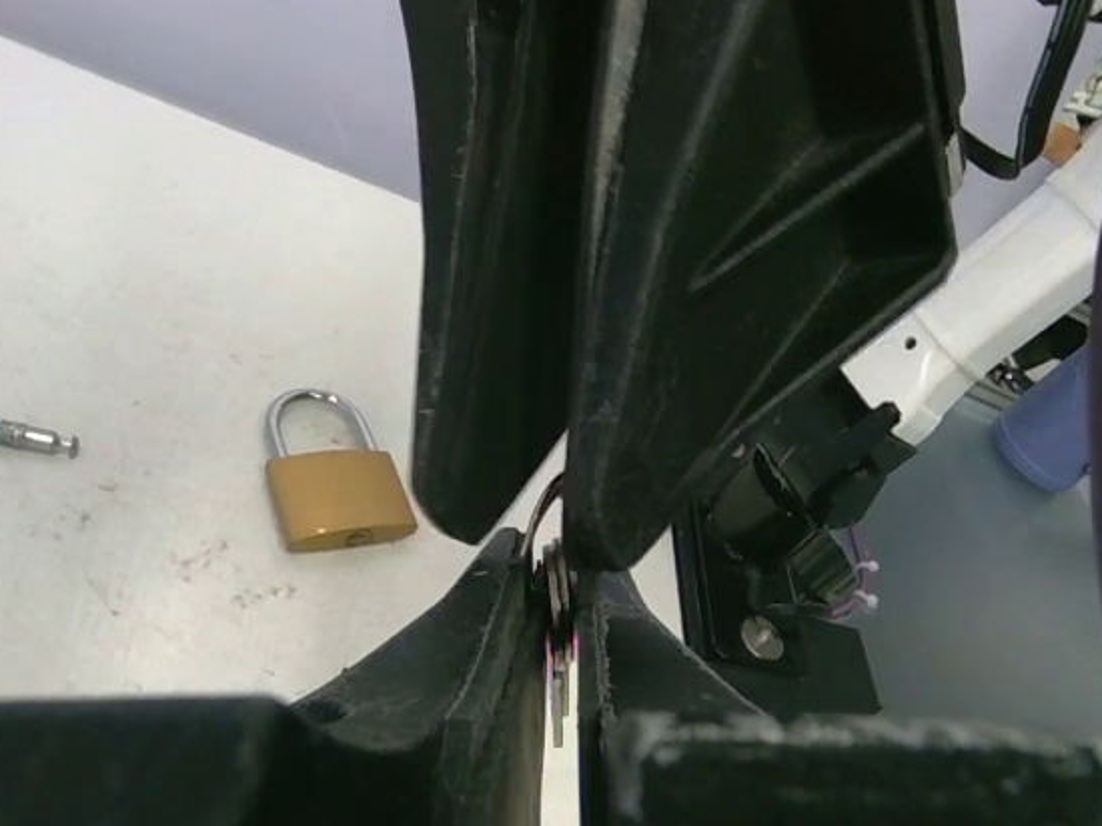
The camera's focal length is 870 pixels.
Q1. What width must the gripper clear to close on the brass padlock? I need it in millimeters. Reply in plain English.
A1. Approximately 63 millimetres.

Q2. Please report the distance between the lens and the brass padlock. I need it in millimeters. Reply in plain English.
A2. Looks like 437 millimetres.

